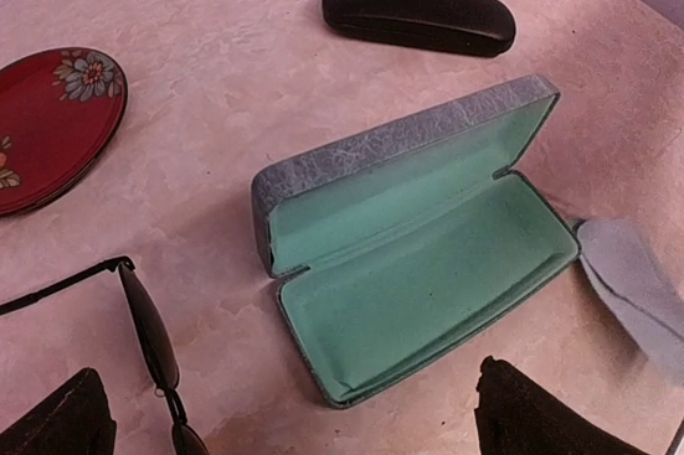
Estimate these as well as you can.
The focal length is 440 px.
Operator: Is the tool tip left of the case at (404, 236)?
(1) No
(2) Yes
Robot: (2)
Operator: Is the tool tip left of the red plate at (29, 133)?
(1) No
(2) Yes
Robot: (1)
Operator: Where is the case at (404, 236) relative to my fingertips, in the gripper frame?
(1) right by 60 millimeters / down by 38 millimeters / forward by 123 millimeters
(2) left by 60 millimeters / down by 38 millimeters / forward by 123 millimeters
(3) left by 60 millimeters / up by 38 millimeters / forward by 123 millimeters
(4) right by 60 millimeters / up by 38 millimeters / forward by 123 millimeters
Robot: (1)
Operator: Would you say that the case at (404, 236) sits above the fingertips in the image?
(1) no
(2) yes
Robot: (2)
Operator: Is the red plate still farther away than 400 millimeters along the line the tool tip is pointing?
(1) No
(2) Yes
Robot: (1)
